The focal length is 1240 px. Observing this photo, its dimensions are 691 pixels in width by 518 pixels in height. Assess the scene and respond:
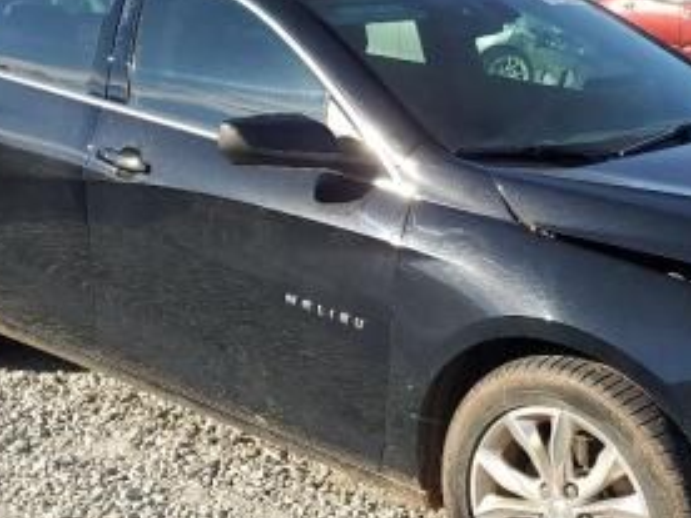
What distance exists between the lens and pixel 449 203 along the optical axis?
3149mm

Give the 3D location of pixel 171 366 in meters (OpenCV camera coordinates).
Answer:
(-0.54, 0.33, 3.90)

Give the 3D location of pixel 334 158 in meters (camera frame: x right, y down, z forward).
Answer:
(-0.03, -0.26, 3.32)

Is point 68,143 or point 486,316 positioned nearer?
point 486,316

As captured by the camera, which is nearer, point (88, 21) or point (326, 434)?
point (326, 434)

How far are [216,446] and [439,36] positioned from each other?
1588 mm

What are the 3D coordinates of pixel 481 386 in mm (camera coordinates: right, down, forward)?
(338, 316, 3053)

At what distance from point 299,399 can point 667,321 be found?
3.88 ft

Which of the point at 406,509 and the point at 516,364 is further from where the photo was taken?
the point at 406,509

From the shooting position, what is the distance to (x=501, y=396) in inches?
118

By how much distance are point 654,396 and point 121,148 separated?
77.3 inches

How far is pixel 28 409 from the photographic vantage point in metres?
4.62

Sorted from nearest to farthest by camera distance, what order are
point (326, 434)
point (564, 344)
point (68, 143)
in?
point (564, 344) < point (326, 434) < point (68, 143)

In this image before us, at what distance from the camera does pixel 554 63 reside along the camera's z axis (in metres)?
3.83

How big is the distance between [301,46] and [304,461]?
139cm

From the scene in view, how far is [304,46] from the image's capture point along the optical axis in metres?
3.58

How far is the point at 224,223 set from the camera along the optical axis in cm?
362

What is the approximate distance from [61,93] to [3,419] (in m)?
1.19

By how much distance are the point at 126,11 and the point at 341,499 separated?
1729 millimetres

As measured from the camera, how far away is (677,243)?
276 centimetres

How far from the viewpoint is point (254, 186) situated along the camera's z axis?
11.7 ft

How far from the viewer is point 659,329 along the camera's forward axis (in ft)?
8.91

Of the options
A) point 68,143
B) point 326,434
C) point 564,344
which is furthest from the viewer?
point 68,143
